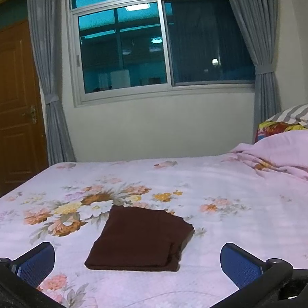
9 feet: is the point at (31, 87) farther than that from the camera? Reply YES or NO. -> NO
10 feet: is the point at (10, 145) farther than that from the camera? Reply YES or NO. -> NO
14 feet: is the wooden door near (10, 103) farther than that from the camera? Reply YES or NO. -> NO
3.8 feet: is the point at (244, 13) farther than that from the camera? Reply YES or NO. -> YES
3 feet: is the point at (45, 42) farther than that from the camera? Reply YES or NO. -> YES
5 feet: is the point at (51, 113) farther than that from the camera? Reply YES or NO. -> YES
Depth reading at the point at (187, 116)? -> 7.2 feet
